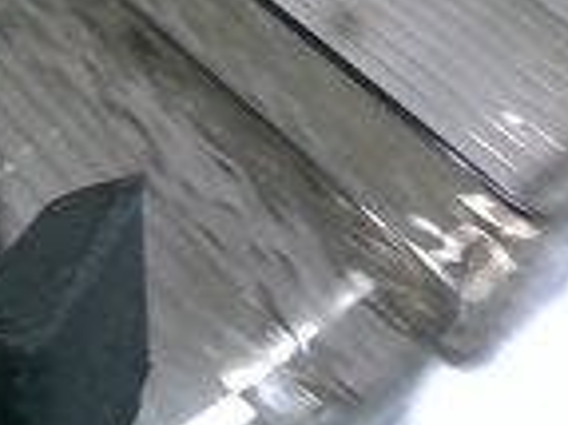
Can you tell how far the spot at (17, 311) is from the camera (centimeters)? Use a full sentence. The camera is separated from the spot at (17, 311) by 7.3 cm.
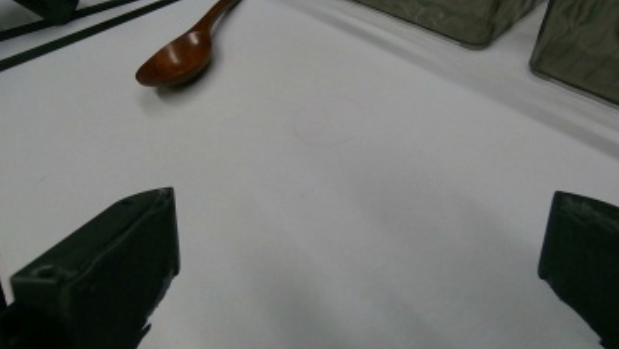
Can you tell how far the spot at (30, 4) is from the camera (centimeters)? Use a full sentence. The camera is separated from the spot at (30, 4) by 32.0 cm.
